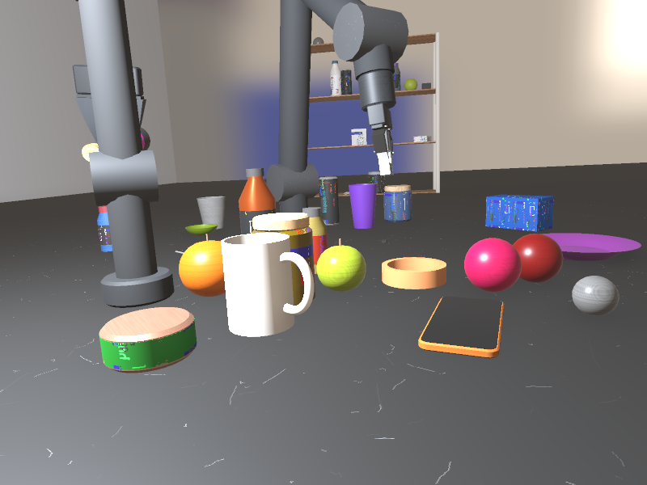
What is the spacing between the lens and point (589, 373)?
35.2cm

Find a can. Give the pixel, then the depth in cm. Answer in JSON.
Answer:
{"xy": [329, 200], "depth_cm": 121.3}

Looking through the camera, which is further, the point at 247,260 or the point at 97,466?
the point at 247,260

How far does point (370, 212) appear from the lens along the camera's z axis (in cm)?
113.5

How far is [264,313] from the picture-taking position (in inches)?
17.95

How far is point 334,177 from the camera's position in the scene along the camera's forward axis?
1211 millimetres

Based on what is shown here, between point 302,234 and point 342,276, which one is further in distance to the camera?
point 342,276

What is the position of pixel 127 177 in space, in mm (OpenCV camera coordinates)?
(-249, -83, 559)

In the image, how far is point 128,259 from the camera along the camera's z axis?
1.911 feet

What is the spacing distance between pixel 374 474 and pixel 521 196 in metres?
0.917

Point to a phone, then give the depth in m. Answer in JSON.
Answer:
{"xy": [464, 327], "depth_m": 0.435}

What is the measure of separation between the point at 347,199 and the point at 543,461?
1.816m

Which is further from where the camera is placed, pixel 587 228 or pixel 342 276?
pixel 587 228

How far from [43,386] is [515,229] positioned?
3.124 ft

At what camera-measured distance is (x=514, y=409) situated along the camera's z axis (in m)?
0.307

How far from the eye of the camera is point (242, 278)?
450mm

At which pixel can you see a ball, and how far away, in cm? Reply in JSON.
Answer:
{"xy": [595, 296], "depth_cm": 45.2}

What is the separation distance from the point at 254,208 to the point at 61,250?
604 millimetres

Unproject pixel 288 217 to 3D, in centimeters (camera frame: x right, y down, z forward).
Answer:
(-4.2, -3.0, 52.6)

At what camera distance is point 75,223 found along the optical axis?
1589 millimetres
